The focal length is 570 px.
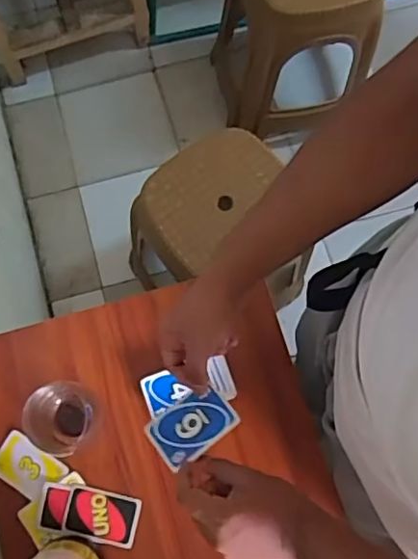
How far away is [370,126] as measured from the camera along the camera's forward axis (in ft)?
1.420

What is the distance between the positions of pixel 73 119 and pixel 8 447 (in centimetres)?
113.9

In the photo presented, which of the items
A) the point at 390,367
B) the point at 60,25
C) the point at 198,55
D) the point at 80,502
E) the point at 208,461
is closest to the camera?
the point at 390,367

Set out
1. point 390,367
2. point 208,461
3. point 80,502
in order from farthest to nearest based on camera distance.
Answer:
point 80,502 → point 208,461 → point 390,367

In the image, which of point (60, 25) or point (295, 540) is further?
point (60, 25)

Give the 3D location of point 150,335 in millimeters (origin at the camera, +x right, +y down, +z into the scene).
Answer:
(-74, 71, 720)

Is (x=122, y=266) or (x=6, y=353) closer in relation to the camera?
(x=6, y=353)

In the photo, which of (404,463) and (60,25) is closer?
(404,463)

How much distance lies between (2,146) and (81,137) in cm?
21.8

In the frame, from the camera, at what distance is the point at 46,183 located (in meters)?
1.547

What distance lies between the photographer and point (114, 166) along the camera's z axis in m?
1.581

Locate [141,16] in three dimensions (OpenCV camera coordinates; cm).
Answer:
(-18.7, -71.5, 155.9)

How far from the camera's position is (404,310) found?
0.386 m

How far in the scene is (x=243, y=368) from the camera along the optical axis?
753 millimetres

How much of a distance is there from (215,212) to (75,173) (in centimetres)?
62.5

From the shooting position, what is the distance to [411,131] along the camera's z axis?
427mm

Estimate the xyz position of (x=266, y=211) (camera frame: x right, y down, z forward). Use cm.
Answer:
(4.8, -5.8, 49.9)

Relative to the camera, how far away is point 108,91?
163.7cm

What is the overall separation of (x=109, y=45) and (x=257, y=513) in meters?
1.465

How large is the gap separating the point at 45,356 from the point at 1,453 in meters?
0.129

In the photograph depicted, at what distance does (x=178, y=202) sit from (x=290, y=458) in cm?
53.3

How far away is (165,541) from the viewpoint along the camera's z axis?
67.7 centimetres

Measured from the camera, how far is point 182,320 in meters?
0.560
